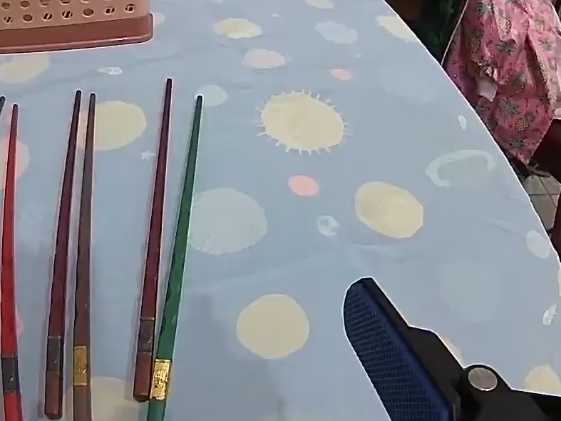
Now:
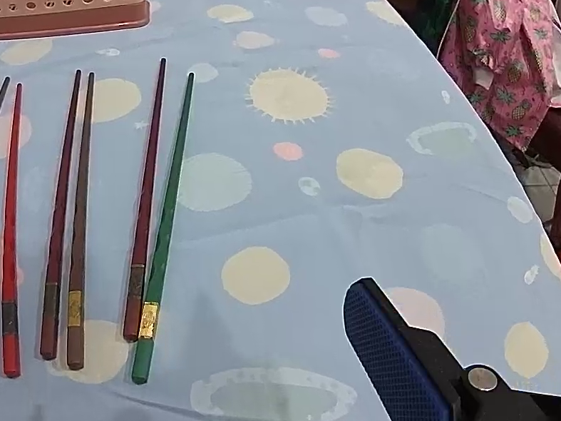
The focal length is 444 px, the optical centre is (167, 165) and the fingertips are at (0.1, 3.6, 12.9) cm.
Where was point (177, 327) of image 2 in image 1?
[190, 386]
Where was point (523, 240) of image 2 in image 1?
[541, 276]
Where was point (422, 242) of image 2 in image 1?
[442, 279]
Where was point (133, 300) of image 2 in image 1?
[143, 356]
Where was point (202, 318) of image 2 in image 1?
[216, 373]
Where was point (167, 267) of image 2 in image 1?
[179, 318]
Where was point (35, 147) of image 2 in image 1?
[33, 178]
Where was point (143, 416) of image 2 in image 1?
out of view
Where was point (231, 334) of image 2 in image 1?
[247, 390]
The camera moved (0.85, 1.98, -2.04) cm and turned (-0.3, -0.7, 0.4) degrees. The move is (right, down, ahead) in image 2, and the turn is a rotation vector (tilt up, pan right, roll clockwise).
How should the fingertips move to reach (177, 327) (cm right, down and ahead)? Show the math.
Same point in image 1: (190, 386)
Lens distortion: too large to triangulate
Depth by eye ≈ 20.0 cm
Right of the camera ≈ 0.4 cm
Down from the camera ≈ 7.7 cm
From the fingertips = (right, down, depth) - fingertips = (0.4, 7.7, 20.0) - (0.1, 3.6, 12.9) = (0.3, 4.1, 7.1) cm
Between the fingers? no
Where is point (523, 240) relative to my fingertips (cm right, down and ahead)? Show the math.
Same point in image 1: (541, 276)
Lens distortion: too large to triangulate
Depth by eye ≈ 21.6 cm
Right of the camera ≈ 23.2 cm
Down from the camera ≈ 4.9 cm
From the fingertips = (right, down, depth) - fingertips = (23.2, 4.9, 21.6) - (0.1, 3.6, 12.9) = (23.1, 1.3, 8.7) cm
Between the fingers? no
